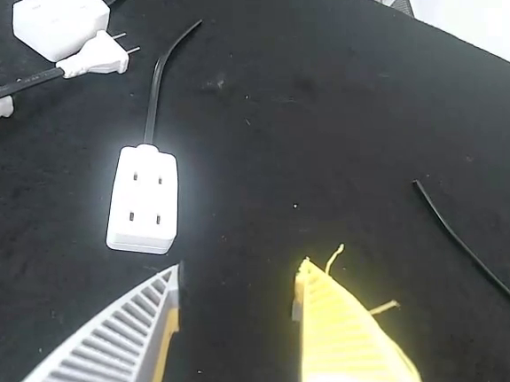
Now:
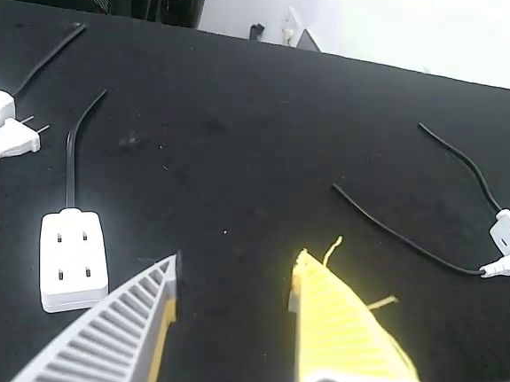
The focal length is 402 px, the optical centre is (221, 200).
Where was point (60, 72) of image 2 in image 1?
out of view
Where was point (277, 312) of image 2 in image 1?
hidden
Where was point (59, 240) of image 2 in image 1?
[135, 178]
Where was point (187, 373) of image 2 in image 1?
[232, 343]
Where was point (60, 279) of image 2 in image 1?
[130, 220]
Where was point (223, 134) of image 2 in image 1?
[312, 97]
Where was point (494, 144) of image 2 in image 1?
out of view
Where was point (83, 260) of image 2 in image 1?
[156, 205]
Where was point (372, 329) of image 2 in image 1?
on the gripper
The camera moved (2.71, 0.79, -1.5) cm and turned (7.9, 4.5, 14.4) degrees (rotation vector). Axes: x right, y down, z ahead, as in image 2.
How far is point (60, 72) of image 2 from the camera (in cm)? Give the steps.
Match in image 1: out of view, so can't triangulate
Depth by eye: about 32.6 cm
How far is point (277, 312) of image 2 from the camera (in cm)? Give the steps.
Match in image 1: hidden, so can't triangulate
Depth by eye: about 23.5 cm
